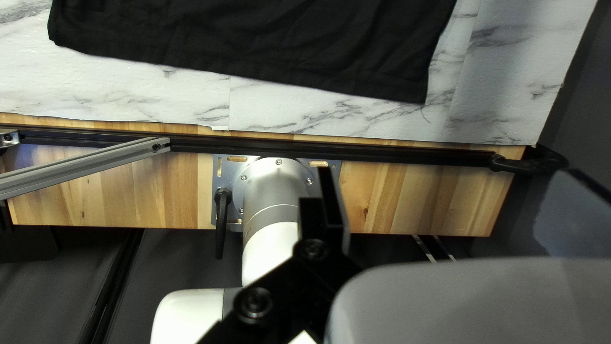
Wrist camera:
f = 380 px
**Along the viewing direction, how far away is the shirt at x=254, y=26? Say it as you would aloud.**
Eighteen inches.

**Say the depth of the spot at x=557, y=0. Say it as you would aloud.**
Twenty inches.

**what is distance of the spot at x=168, y=31 to the camera
Say it as you would aloud.**
Eighteen inches.

**Camera distance of the spot at x=581, y=254? Say it as you would aloud.**
Five inches.

**Pick the nearer of the spot at x=183, y=170 and the spot at x=440, y=253.**
The spot at x=183, y=170.

**Which is nearer to us in this shot, the spot at x=259, y=130 or the spot at x=490, y=267?**
The spot at x=490, y=267.

**Next, the distance between the shirt at x=254, y=26 and the spot at x=183, y=170. Say it as you would aloud.**
Nine inches.

